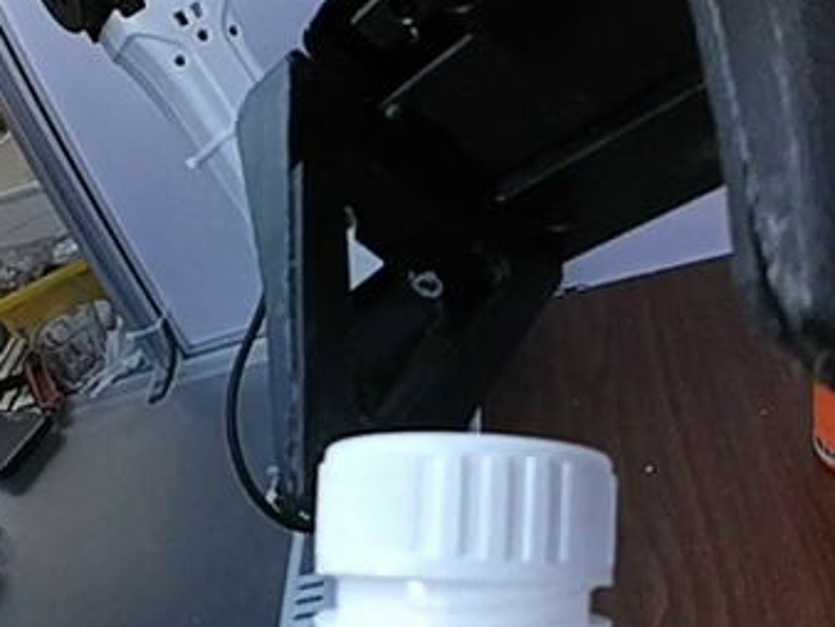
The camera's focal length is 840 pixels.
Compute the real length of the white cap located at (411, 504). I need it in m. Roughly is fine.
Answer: Approximately 0.03 m
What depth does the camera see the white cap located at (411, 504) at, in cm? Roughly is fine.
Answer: Approximately 7 cm
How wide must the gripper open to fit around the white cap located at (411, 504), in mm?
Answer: Approximately 12 mm
